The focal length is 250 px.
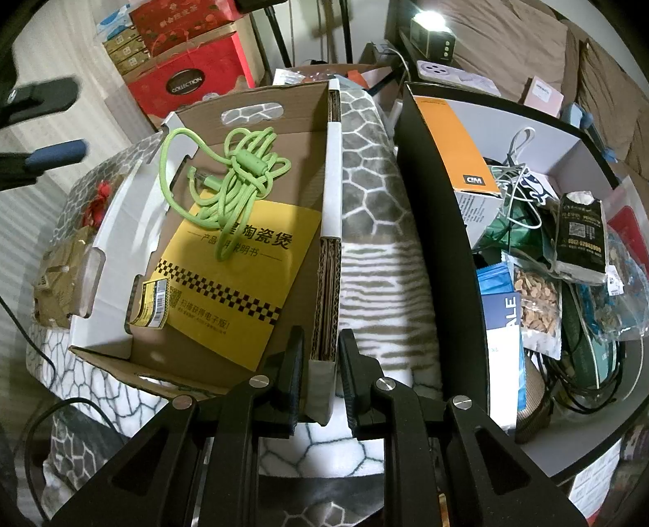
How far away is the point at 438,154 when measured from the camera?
14.0cm

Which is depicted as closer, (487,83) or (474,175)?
(474,175)

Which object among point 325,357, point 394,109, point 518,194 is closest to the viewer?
point 325,357

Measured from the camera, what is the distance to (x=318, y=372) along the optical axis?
9.3cm

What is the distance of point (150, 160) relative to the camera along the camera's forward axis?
18.3 cm

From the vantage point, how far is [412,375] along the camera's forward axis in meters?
0.136

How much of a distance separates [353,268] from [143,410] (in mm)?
201

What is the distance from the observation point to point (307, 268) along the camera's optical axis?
170 millimetres

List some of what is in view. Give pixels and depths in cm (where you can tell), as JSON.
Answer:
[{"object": "yellow leaflet", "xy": [243, 267], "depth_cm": 17.5}, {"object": "coiled green cable", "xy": [230, 173]}, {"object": "brown packet", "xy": [58, 276]}, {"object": "black bin", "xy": [428, 202], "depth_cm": 16.8}, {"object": "patterned blanket", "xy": [374, 193], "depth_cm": 19.9}, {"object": "open cardboard box", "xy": [119, 226], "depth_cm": 15.4}]

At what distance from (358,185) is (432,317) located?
0.120 metres

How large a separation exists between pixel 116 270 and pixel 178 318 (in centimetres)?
6.8

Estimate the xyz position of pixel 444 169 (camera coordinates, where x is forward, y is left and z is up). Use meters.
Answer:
(0.134, -0.073, 0.058)

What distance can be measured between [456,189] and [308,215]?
0.108 meters

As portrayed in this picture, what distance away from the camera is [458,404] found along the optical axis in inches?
2.40

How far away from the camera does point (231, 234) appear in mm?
184

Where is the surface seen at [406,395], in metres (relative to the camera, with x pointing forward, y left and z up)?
(0.069, -0.026, -0.041)

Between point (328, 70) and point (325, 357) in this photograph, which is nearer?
point (325, 357)

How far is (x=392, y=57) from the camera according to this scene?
561 mm
